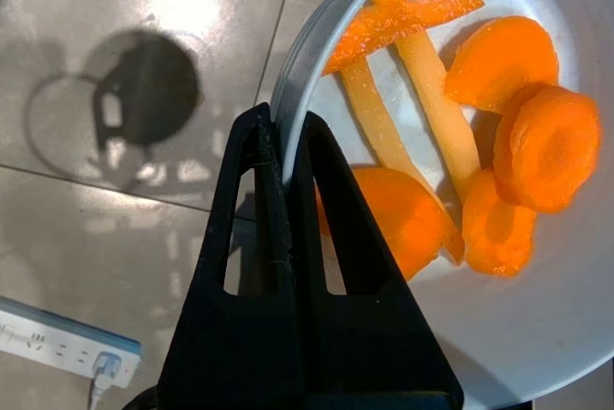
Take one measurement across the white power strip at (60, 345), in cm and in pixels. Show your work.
True size ~ 6.3 cm
Edge pixels: (54, 366), (68, 318)
Size in pixels = sqrt((68 - 54)**2 + (366 - 318)**2) = 50 px
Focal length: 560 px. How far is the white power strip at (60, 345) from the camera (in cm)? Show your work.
Distance from the camera = focal length * true size / size in pixels = 560 * 6.3 / 50 = 70.6 cm
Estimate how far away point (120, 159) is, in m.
0.73
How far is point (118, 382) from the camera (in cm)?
75.7
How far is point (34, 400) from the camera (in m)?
0.78
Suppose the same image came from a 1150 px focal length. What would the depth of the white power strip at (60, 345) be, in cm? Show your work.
Distance from the camera = focal length * true size / size in pixels = 1150 * 6.3 / 50 = 144.9 cm
